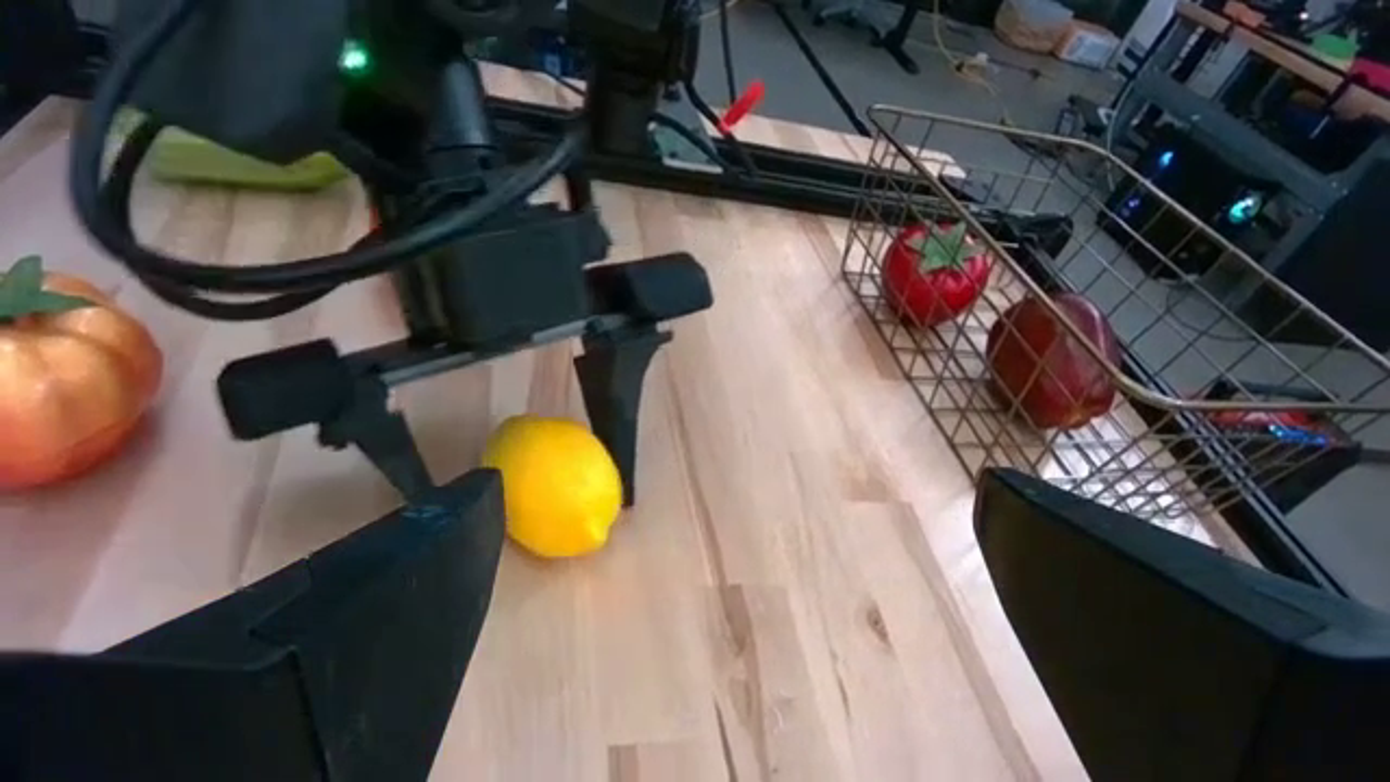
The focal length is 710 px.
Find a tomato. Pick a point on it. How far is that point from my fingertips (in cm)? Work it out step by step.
Where the fingertips would meet: at (762, 509), depth ≈ 10.9 cm
Tomato: at (939, 261), depth ≈ 46.7 cm
Ahead = object depth - fingertip depth = 46.7 - 10.9 = 35.8 cm
Right of the fingertips ≈ 15.1 cm
Down from the fingertips ≈ -10.2 cm
Distance = √(ahead² + right² + down²) = √(35.8² + 15.1² + (-10.2)²) = 40.2 cm
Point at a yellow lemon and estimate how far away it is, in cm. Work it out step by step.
Location: (561, 485)
Opposite edges: (533, 417), (580, 553)
Apparent span = √((580 - 533)² + (553 - 417)²) = 144 px
Physical span ≈ 5.9 cm
Depth = focal length × physical span / apparent span = 710 × 5.9 / 144 = 29.1 cm
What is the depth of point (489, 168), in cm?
26.1
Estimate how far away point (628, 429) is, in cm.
30.7
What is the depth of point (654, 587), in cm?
30.3
